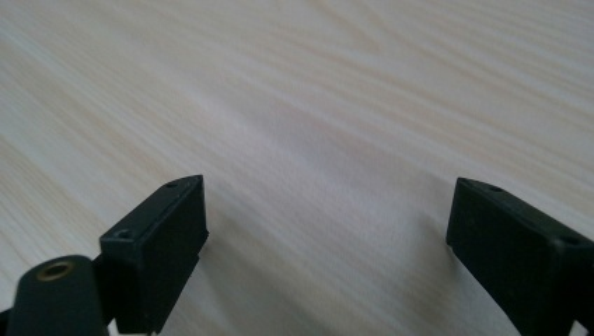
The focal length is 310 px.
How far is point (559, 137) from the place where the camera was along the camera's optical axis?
0.405ft

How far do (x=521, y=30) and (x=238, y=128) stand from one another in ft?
0.493

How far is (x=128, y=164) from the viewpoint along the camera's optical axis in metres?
0.117

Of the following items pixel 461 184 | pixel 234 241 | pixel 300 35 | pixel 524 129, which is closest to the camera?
pixel 461 184

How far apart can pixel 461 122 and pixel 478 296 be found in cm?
6.8

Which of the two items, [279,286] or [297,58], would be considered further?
[297,58]

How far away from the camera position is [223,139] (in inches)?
4.83

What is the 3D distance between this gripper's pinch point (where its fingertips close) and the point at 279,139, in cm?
2.6

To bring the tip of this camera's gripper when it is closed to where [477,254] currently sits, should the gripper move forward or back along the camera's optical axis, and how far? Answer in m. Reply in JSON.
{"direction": "back", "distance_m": 0.035}

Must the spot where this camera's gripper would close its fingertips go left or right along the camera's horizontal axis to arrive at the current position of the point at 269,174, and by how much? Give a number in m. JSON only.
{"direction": "left", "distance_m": 0.019}

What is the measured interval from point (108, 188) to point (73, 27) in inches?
3.89

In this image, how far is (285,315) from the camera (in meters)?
0.094

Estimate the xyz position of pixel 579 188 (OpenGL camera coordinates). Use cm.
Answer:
(10.6, -0.8, -11.3)

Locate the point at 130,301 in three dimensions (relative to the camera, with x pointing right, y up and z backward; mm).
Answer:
(-33, -27, -60)

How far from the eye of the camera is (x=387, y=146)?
0.399 ft

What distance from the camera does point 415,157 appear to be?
119 millimetres

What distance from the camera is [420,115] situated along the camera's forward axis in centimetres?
12.8

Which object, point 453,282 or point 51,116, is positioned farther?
point 51,116

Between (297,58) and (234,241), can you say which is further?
(297,58)

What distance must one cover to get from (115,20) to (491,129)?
186 millimetres

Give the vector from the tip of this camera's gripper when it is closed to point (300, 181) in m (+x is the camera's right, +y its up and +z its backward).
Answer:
(-0.007, 0.001, -0.002)

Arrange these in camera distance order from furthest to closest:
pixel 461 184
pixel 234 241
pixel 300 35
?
pixel 300 35, pixel 234 241, pixel 461 184

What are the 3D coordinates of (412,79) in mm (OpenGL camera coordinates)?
(53, 40, -138)

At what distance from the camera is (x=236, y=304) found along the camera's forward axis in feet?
0.313

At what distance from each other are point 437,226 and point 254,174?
6.9 centimetres

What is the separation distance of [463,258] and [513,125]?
69mm

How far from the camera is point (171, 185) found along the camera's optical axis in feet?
0.267
